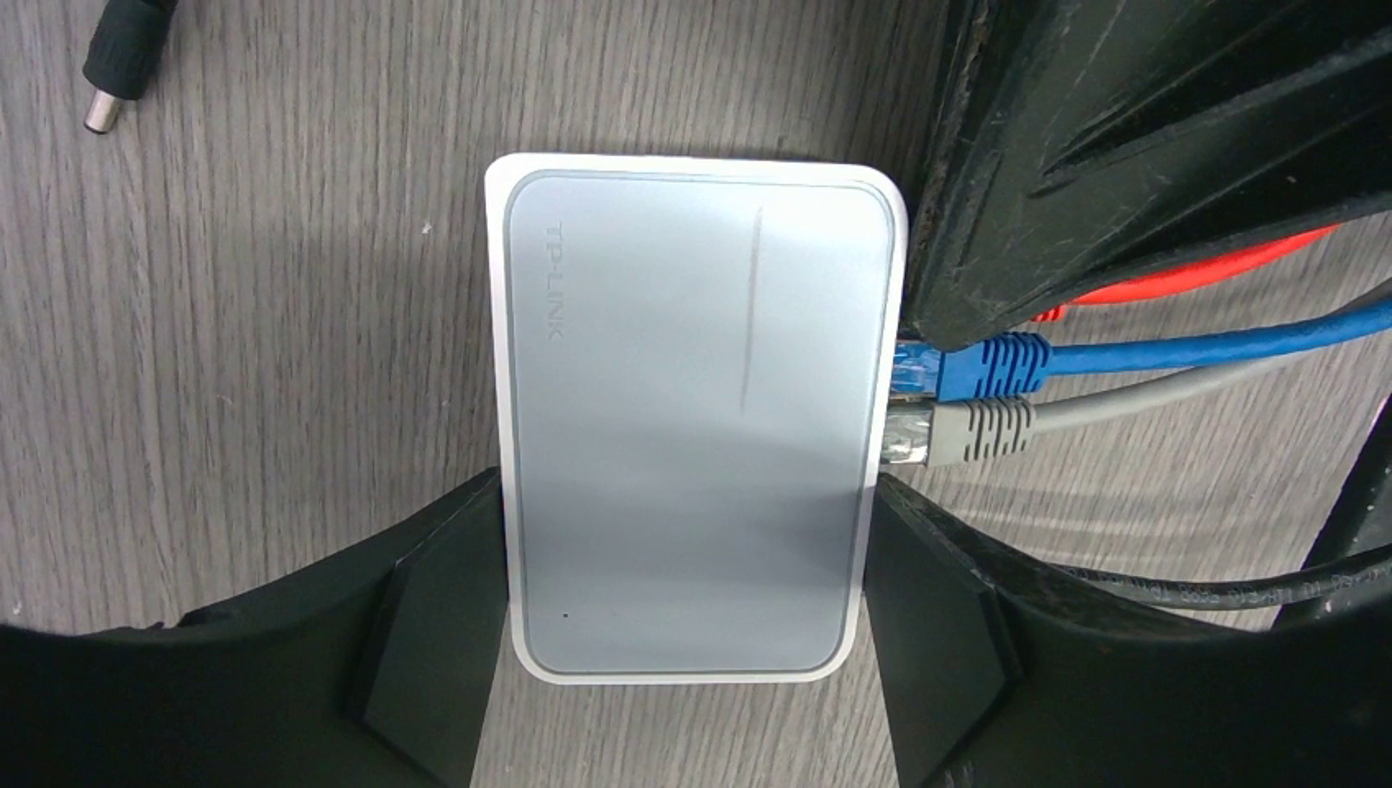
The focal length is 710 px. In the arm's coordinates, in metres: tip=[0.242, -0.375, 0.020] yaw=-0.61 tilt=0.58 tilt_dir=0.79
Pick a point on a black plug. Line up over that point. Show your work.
Black plug: pixel (114, 82)
Going straight down, the gripper lands at: (680, 482)
Gap right in the picture ≈ -0.091 m
Gap up in the picture ≈ 0.077 m
Picture right, in the arm's axes = (cos(yaw), sin(yaw)) = (cos(-0.61), sin(-0.61)) = (0.820, -0.573)
Picture up, in the arm's axes = (-sin(yaw), cos(yaw)) = (0.573, 0.820)
Move = gap right × picture right + gap up × picture up = -0.091 × (0.820, -0.573) + 0.077 × (0.573, 0.820) = (-0.030, 0.115) m
New position = tip + move = (0.242, -0.375) + (-0.030, 0.115) = (0.212, -0.260) m
Distance to move = √((-0.030)² + 0.115²) = 0.119 m
Lined up before the move (within 0.02 m)? 0.119 ≥ 0.02, so no
